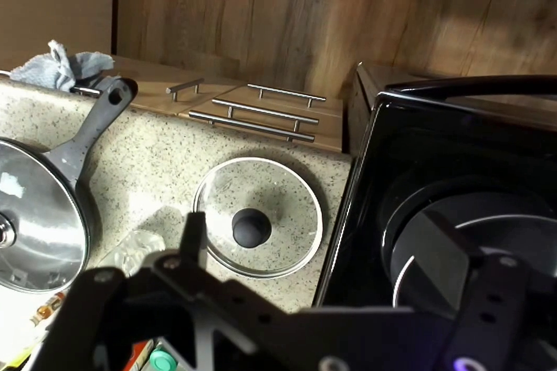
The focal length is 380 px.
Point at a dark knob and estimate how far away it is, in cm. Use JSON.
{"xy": [251, 228], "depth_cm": 50.5}
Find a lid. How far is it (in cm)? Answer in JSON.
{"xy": [289, 210], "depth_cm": 54.2}
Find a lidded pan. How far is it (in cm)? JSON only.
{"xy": [16, 210], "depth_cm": 57.1}
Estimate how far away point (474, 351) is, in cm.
7.2
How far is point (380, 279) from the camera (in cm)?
49.4
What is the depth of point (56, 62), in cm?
65.4
